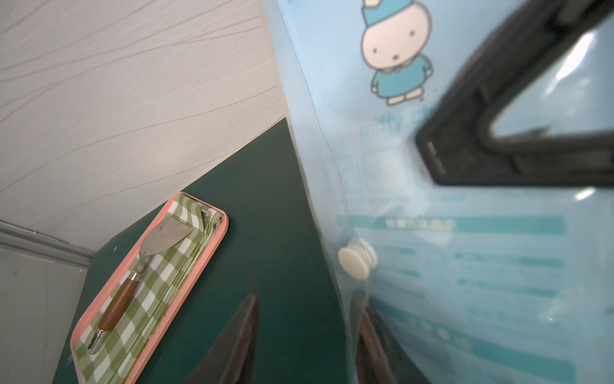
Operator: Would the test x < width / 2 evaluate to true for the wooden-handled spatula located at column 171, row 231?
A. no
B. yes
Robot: B
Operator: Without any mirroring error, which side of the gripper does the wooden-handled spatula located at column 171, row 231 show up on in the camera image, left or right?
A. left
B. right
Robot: A
